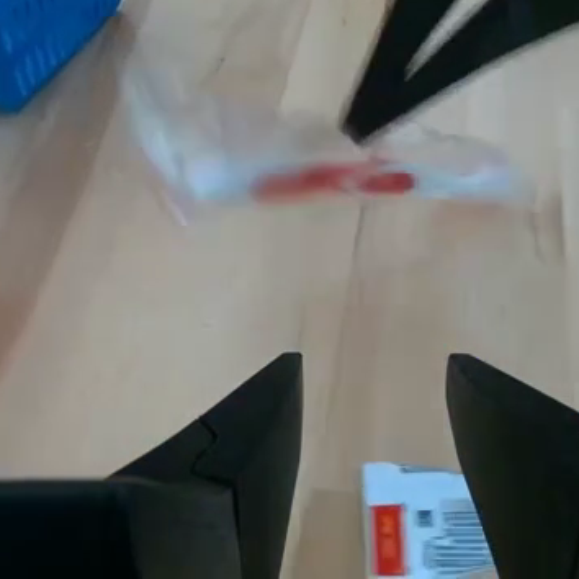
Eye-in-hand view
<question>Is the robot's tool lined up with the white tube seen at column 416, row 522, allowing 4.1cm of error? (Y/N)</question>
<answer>N.</answer>
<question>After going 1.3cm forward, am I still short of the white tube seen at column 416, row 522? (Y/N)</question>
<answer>Y.</answer>
